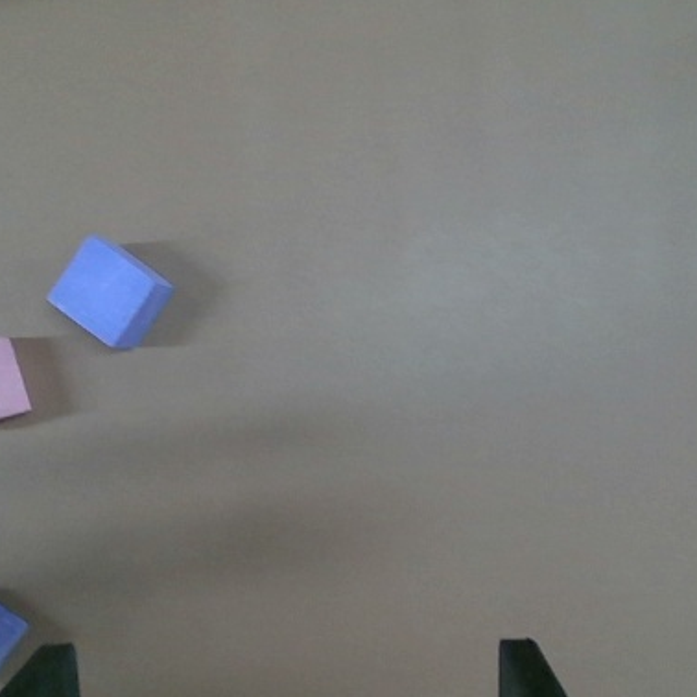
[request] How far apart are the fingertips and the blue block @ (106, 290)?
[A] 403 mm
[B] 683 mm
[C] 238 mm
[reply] A
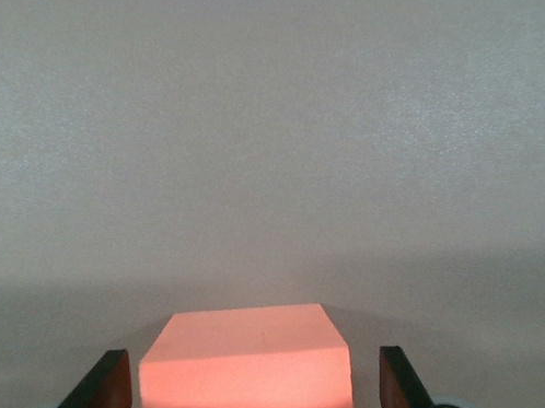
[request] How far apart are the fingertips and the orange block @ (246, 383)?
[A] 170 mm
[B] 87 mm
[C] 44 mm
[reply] C
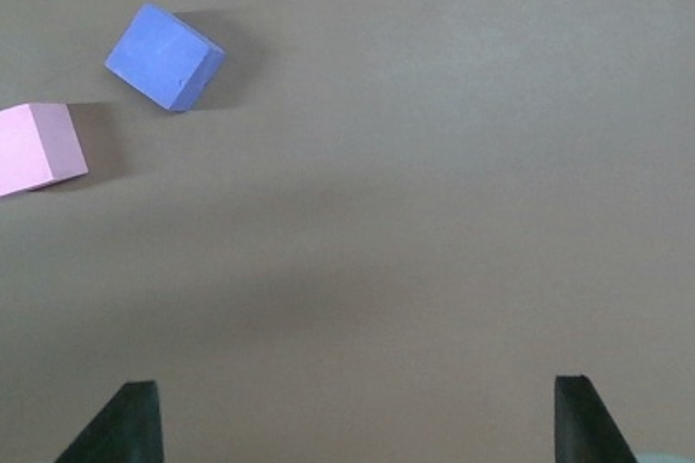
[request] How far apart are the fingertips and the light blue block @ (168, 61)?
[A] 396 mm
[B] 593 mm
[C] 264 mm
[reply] A
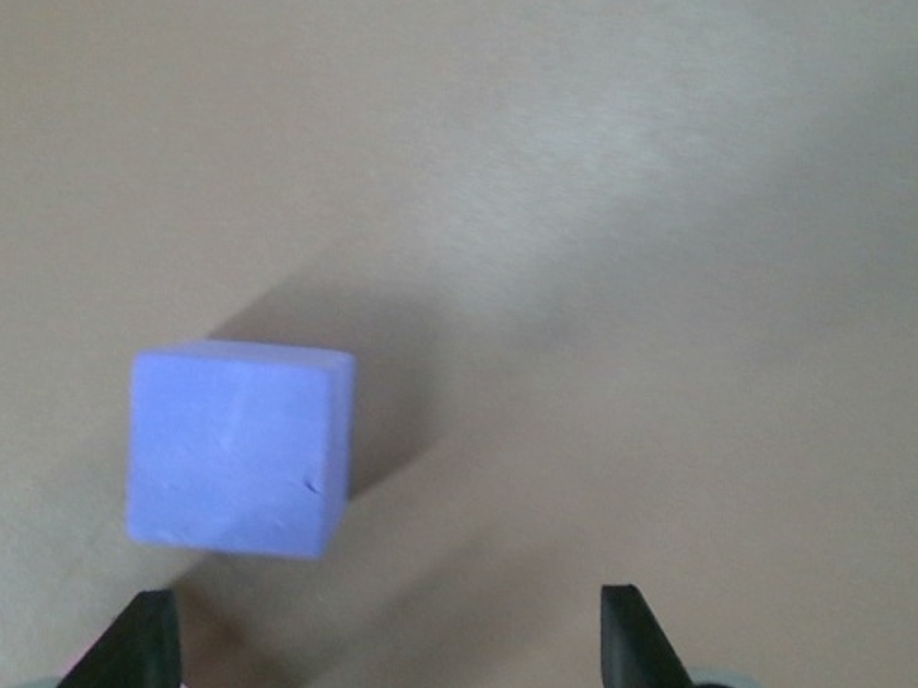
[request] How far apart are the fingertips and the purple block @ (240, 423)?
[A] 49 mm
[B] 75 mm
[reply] B
